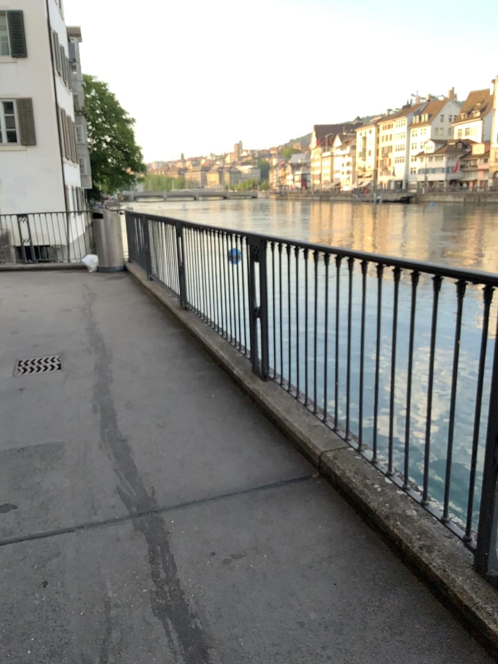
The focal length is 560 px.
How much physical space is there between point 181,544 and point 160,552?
9 cm

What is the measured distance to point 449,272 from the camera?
1.87 m

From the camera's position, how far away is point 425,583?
2.04 meters

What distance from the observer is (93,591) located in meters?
2.05

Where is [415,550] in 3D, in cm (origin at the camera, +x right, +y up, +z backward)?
(61, -81, -205)

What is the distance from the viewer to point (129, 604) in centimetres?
198

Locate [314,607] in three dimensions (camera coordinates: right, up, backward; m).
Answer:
(0.22, -0.97, -1.95)

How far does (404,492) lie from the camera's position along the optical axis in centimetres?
233

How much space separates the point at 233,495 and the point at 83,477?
81 centimetres

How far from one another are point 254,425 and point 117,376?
1.52 m

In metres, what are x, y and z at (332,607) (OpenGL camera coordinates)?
(0.29, -0.97, -1.95)

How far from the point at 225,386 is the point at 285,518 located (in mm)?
1793

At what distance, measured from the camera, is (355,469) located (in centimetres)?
259

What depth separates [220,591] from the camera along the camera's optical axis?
6.68 ft

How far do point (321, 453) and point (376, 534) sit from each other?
55 centimetres

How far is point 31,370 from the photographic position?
4.72 meters

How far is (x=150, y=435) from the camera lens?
10.9 ft
